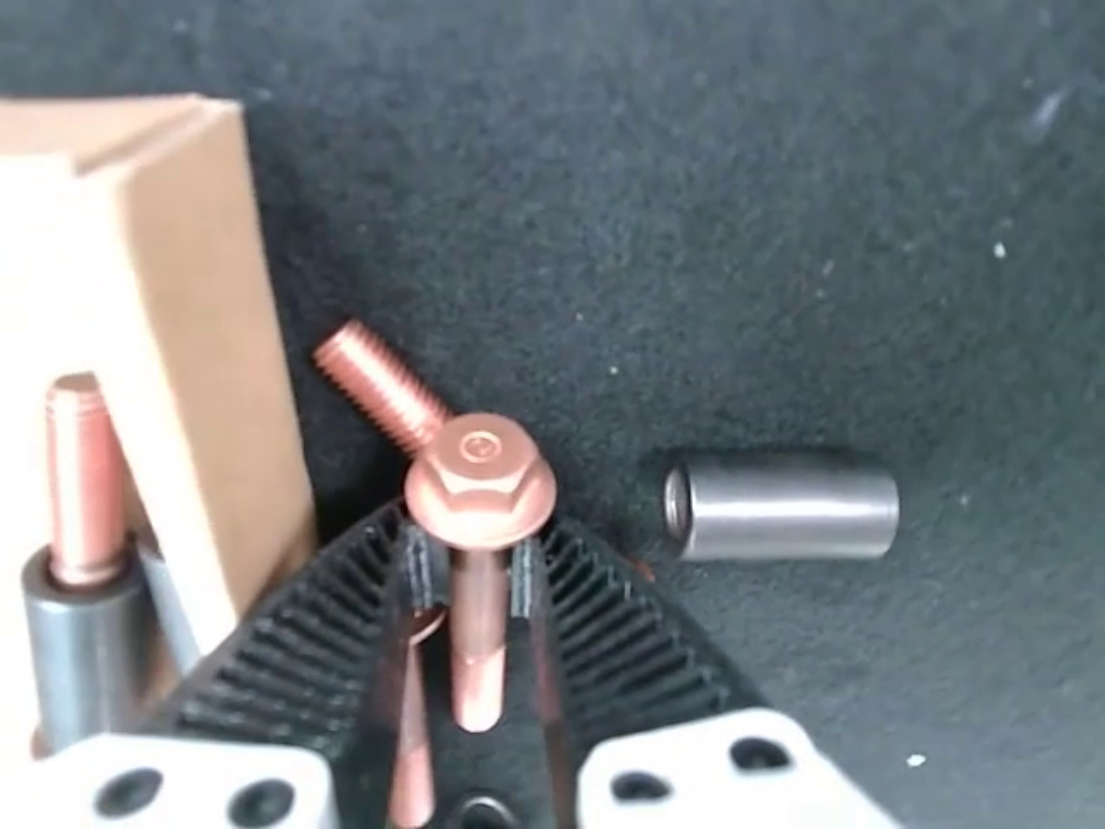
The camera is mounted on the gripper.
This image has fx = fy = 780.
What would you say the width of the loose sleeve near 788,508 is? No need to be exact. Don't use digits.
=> Seventeen millimetres
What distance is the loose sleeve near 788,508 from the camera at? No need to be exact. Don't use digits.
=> One hundred eighteen millimetres
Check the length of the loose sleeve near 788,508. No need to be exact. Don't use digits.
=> Thirty-five millimetres
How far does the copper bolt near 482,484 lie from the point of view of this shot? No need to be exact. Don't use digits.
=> One hundred four millimetres
